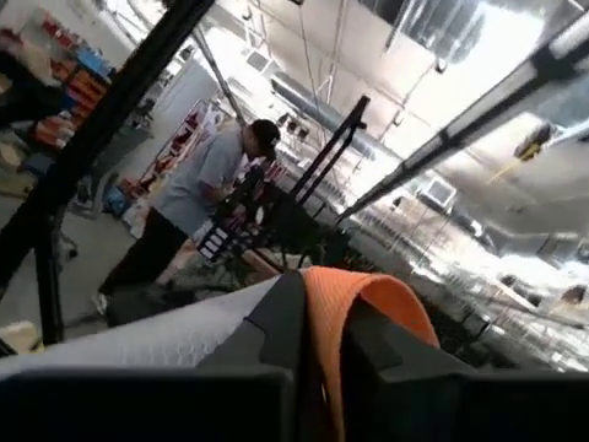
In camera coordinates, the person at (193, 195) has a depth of 254.5 centimeters.
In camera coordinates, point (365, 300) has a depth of 8.5 centimeters.
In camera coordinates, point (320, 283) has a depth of 9.3 centimeters.
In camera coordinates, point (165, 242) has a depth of 261.8 centimeters.
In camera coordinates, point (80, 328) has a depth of 243.4 centimeters.
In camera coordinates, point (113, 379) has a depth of 3.3 centimeters.
